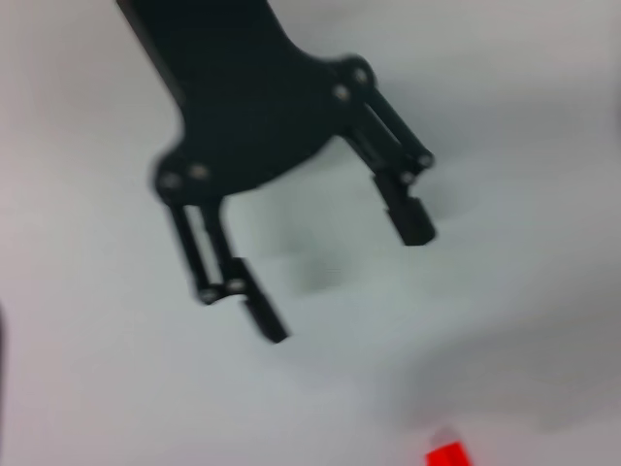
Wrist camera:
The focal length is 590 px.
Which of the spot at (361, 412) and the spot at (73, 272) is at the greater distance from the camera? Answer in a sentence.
Between the spot at (361, 412) and the spot at (73, 272), the more distant from the lens is the spot at (73, 272).
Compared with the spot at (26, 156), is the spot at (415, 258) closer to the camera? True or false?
True
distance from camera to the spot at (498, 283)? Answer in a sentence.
Measured from the camera, the spot at (498, 283) is 27.2 cm away.
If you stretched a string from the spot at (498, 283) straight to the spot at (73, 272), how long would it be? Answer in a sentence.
The spot at (498, 283) and the spot at (73, 272) are 20.9 cm apart.
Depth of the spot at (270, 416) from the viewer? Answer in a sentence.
Looking through the camera, the spot at (270, 416) is about 25.7 cm away.
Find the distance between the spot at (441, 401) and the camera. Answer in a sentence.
From the lens, the spot at (441, 401) is about 25.2 cm away.
